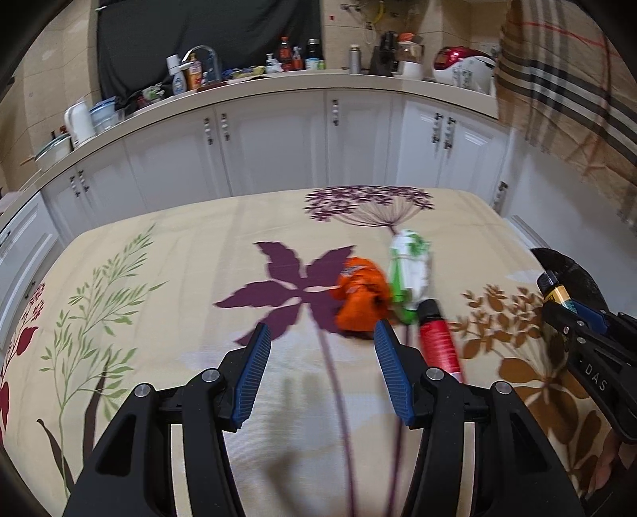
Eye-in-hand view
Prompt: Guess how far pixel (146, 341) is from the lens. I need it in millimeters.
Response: Approx. 158 millimeters.

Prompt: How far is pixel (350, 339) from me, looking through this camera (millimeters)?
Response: Approx. 163 millimeters.

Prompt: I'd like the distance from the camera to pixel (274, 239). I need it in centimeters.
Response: Approx. 24.6 centimeters.

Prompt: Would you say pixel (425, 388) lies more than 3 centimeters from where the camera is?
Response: Yes.

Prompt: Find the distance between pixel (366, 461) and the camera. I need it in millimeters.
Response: Approx. 103 millimeters.

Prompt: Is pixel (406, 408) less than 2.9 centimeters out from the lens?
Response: No.

